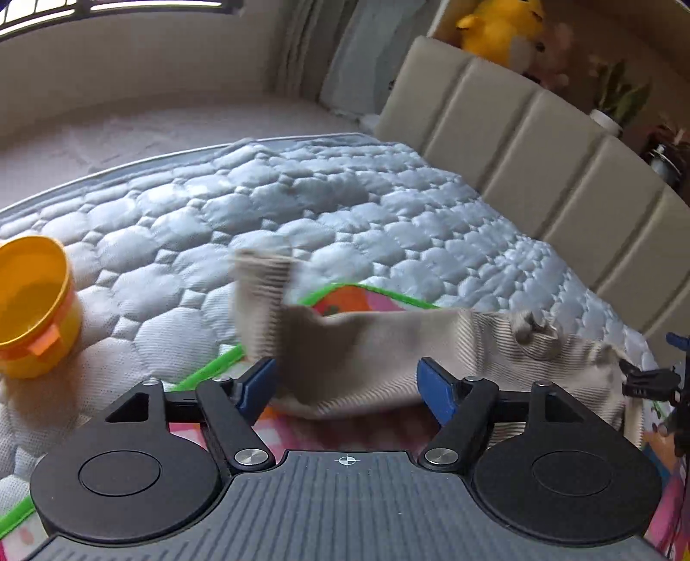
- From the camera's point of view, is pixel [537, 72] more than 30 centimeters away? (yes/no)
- yes
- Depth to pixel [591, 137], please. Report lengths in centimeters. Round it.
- Roughly 50 centimeters.
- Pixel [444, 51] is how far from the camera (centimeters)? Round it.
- 64 centimeters or so.
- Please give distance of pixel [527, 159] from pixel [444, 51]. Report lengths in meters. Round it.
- Best guess: 0.35 meters.
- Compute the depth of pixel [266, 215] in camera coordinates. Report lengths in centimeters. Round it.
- Around 41 centimeters.
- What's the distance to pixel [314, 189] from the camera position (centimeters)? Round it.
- Roughly 47 centimeters from the viewpoint.
